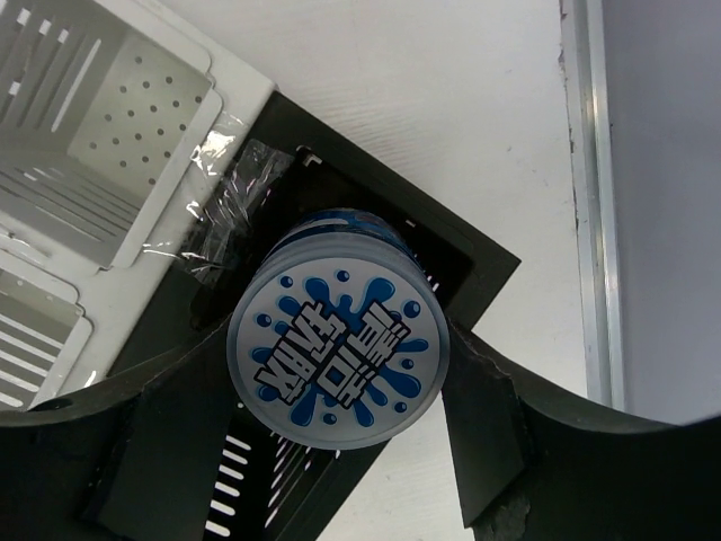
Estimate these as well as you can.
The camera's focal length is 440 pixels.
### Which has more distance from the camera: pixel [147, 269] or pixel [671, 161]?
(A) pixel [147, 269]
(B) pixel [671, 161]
(B) pixel [671, 161]

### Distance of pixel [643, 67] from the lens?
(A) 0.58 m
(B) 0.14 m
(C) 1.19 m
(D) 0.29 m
(D) 0.29 m

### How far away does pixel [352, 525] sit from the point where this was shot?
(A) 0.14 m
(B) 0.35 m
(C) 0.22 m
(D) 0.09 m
(B) 0.35 m

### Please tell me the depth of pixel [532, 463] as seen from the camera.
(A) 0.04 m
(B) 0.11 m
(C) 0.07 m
(C) 0.07 m

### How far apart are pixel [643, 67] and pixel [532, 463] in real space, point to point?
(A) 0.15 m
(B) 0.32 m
(B) 0.32 m

